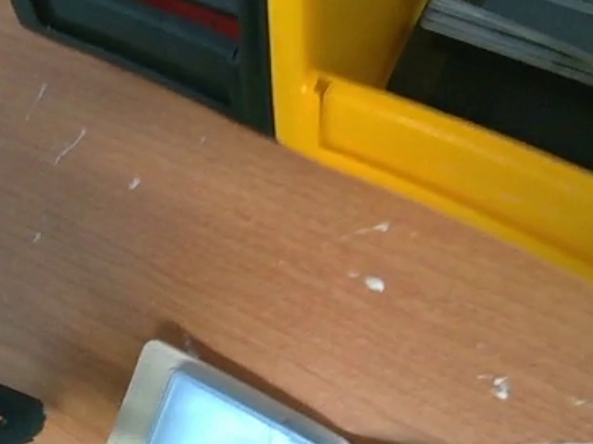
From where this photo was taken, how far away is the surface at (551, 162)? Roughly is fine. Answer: Estimated at 6in.
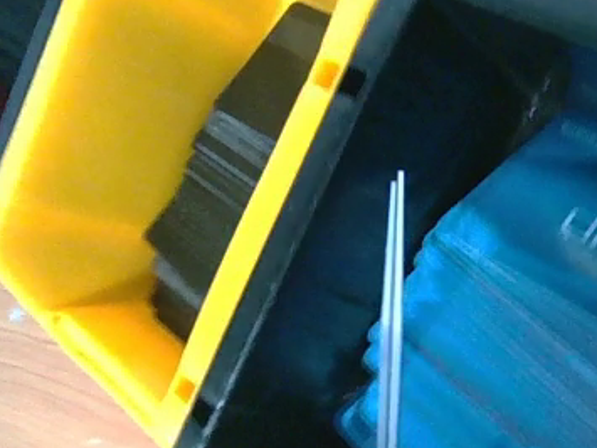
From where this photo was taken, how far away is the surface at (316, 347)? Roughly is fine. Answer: Estimated at 7in.
